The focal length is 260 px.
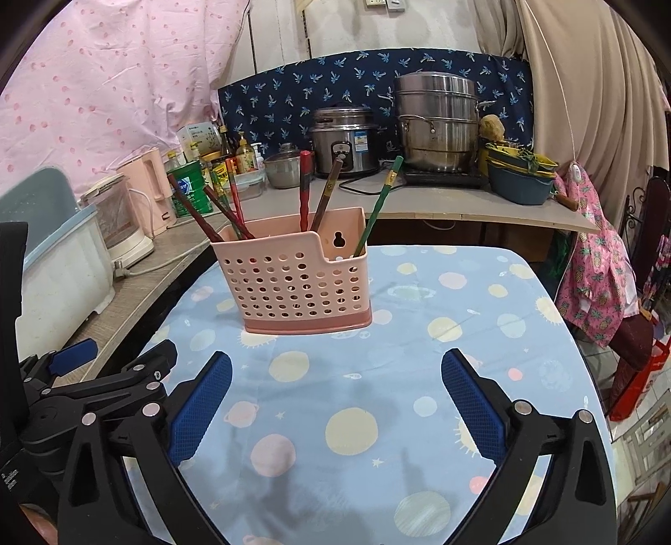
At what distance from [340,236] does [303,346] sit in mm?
150

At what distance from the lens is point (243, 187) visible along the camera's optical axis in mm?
774

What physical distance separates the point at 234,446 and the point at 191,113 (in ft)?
4.042

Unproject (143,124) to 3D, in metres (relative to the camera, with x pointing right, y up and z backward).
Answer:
(-0.667, 0.540, -0.578)

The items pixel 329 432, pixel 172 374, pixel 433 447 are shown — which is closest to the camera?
pixel 433 447

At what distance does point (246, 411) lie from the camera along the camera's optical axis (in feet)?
0.836

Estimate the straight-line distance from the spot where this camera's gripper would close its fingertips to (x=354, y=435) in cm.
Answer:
14.8

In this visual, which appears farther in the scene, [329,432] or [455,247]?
[455,247]

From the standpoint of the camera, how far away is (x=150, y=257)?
490 mm

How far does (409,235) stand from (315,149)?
47.9cm

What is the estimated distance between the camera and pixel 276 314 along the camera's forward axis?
335 millimetres

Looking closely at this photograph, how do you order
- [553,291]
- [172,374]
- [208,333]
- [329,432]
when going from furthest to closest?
[553,291], [208,333], [172,374], [329,432]

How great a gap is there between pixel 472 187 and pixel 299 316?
0.696m

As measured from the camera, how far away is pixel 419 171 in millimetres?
730

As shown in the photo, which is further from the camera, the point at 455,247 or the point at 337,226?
the point at 455,247

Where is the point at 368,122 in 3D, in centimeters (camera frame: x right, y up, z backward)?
(10.6, 55.1, -77.6)

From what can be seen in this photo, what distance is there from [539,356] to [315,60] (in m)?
1.218

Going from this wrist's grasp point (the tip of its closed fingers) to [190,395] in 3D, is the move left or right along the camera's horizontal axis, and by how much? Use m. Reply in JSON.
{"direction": "left", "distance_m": 0.052}

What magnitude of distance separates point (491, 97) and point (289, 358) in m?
1.185

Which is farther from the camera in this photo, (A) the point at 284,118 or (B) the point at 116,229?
(A) the point at 284,118

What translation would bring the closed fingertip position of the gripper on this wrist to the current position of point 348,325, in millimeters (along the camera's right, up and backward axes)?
(13, -21, -216)

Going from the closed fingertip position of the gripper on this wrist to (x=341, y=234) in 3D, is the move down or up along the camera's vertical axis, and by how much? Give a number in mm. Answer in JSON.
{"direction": "up", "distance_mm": 97}

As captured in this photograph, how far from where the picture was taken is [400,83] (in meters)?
0.606

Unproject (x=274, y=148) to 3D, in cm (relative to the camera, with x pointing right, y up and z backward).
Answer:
(-30.6, 64.8, -112.2)

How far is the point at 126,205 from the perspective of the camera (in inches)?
19.00

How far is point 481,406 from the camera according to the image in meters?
0.071

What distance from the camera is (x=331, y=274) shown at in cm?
29.9
